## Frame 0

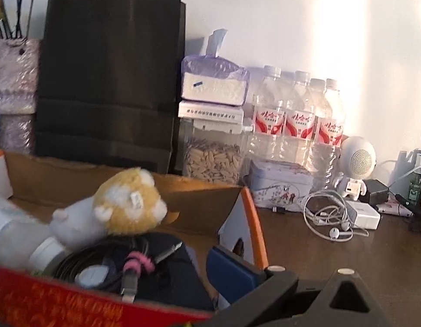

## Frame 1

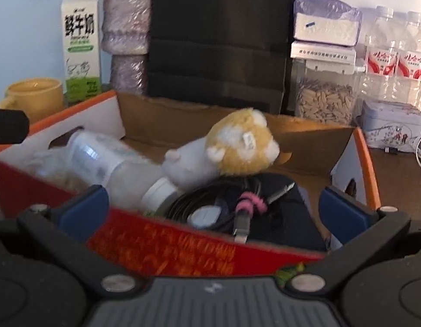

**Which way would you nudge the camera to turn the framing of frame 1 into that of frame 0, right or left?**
Right.

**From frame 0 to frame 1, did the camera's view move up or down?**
Down.

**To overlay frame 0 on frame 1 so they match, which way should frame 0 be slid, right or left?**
Right.

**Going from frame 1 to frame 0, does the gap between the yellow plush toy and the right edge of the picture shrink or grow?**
Grow.

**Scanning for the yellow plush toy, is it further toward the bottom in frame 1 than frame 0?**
No.

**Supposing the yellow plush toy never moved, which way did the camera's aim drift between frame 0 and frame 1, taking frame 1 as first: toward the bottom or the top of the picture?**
The top.

